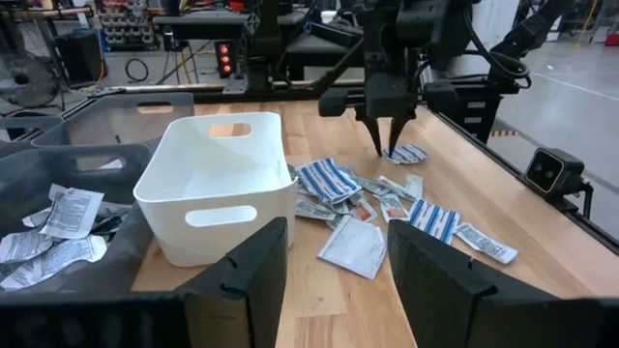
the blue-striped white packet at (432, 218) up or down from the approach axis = down
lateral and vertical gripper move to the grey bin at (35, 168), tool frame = left 300 mm / down 47 mm
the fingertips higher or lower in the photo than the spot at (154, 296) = higher
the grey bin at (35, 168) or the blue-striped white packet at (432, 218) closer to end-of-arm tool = blue-striped white packet
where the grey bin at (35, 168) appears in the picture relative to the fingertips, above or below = above
